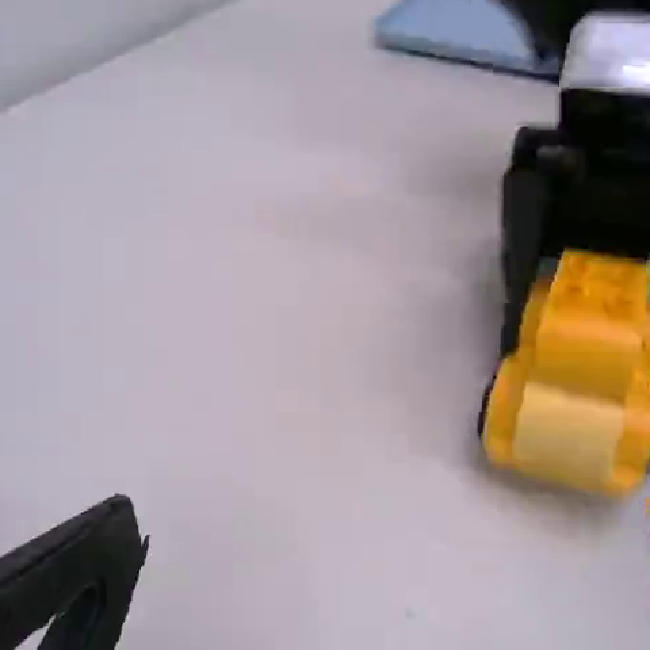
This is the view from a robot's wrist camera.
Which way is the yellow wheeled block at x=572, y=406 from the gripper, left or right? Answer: Confirmed: right.
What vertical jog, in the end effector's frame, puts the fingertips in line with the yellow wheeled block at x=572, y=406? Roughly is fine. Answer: You'd move 3 centimetres down.
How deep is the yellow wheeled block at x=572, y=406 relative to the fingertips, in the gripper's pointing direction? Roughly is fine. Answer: 8 centimetres or so.
